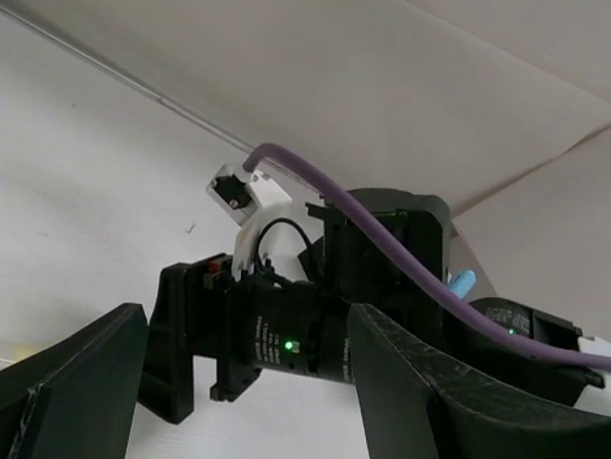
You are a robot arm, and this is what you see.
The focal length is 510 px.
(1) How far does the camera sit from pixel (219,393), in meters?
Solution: 0.321 meters.
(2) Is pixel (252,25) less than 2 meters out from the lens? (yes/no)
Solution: Yes.
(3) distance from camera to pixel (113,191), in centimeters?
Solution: 49.6 centimeters.
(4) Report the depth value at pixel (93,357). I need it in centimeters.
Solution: 10.2 centimeters.
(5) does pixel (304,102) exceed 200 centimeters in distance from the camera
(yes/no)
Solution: No.
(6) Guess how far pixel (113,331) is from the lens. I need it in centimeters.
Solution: 11.7 centimeters.
